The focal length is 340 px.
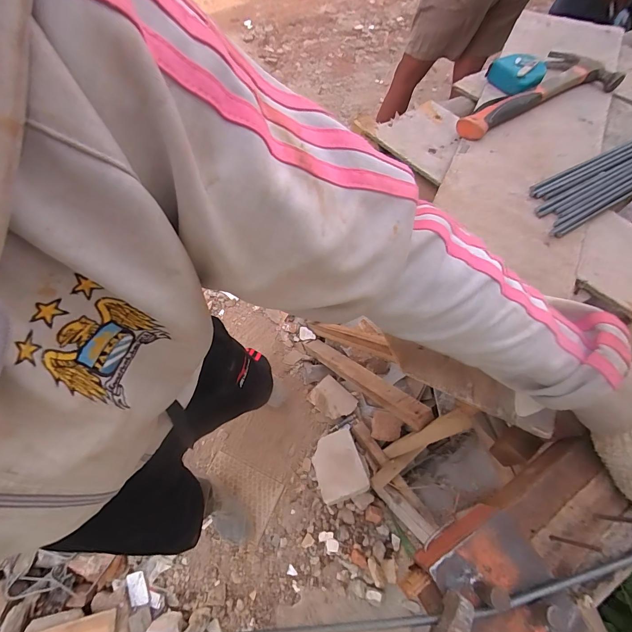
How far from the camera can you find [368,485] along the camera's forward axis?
1.10 meters

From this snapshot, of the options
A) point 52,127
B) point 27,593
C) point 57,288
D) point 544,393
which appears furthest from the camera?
point 27,593

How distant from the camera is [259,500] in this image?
1.15 meters

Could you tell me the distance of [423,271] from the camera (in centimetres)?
24.1

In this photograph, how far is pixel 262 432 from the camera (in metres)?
1.26

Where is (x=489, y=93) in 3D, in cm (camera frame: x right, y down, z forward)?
(30.5, -39.1, 59.5)

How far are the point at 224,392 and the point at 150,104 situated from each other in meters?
0.56

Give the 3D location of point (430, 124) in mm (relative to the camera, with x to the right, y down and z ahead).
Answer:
(195, -325, 576)

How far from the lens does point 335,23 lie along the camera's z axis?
85.18 inches

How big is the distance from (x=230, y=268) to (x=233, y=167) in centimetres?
5.4

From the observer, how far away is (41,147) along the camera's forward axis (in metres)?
0.11

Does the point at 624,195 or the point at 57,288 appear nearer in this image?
the point at 57,288

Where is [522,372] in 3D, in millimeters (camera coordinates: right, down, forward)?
(181, 50, 299)

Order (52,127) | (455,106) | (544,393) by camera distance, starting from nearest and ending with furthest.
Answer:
(52,127) → (544,393) → (455,106)

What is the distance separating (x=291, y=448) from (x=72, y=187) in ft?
4.03

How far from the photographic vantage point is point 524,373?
0.30m

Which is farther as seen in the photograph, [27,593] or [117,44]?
[27,593]

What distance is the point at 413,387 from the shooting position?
1250 millimetres

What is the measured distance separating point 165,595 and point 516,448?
1.15 m

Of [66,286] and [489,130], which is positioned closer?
[66,286]

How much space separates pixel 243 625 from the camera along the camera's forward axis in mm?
1008

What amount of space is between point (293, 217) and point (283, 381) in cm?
122.8

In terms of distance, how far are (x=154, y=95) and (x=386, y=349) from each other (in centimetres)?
87.5
